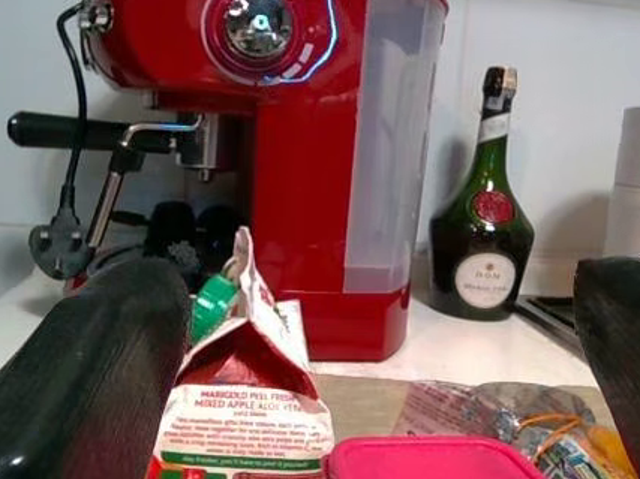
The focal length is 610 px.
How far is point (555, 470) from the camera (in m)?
0.219
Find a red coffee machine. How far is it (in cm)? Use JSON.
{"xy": [251, 141], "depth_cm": 43.6}
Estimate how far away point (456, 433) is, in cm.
25.6
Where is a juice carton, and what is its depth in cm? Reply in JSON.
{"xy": [239, 449], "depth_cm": 21.1}
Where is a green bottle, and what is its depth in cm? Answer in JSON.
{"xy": [483, 223], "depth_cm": 57.1}
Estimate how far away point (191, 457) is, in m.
0.209
